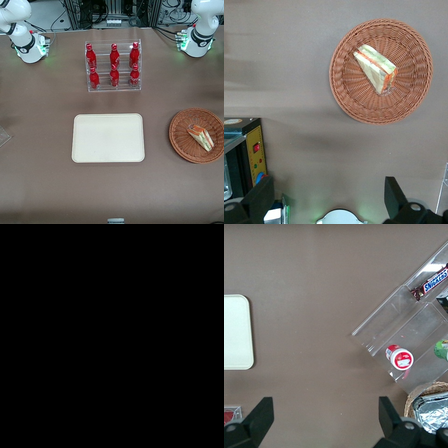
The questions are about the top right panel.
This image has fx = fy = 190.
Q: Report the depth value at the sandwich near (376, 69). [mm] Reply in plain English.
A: That's 476 millimetres.
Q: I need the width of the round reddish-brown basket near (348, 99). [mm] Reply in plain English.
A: Maybe 294 millimetres.
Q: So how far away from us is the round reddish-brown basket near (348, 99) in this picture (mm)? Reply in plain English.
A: About 585 millimetres from the camera.
